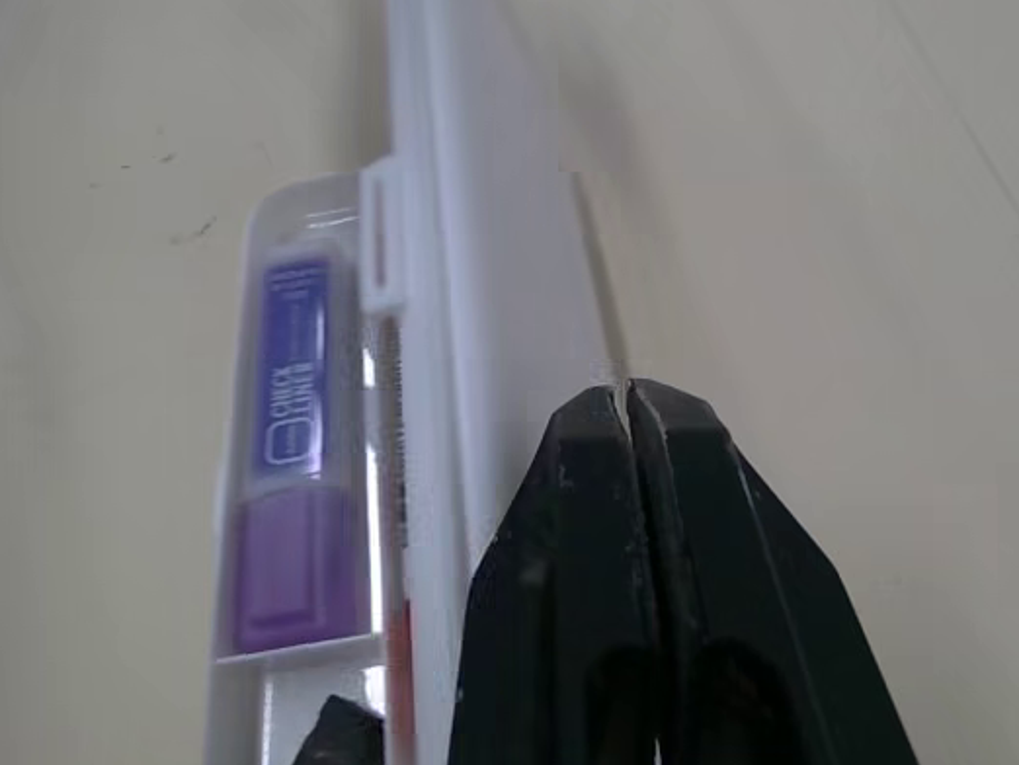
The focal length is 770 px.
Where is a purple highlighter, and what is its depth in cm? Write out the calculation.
Pixel: (299, 592)
Edges: (250, 448), (360, 448)
Size in pixels = 360 − 250 = 110 px
Actual size ≈ 2.7 cm
Depth = focal length × actual size ÷ size in pixels = 770 × 2.7 ÷ 110 = 18.9 cm
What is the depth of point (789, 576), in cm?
6.2
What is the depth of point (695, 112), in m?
0.269
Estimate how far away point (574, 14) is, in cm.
30.3
